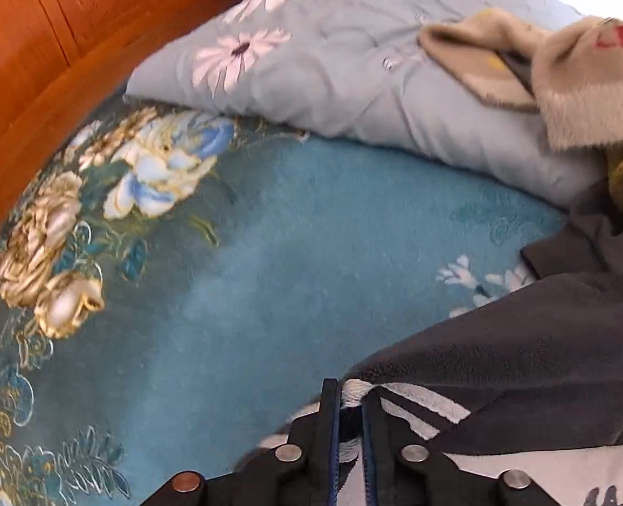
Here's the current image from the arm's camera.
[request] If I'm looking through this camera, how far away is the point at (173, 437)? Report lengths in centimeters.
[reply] 21.2 centimeters.
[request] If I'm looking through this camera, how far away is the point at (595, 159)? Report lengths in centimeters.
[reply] 22.3 centimeters.
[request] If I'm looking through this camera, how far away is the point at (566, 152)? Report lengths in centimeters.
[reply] 23.5 centimeters.
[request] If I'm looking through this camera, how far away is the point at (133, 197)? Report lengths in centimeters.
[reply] 36.4 centimeters.
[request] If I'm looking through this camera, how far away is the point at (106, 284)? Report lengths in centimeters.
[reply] 30.2 centimeters.
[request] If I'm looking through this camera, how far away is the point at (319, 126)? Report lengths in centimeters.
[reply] 33.9 centimeters.
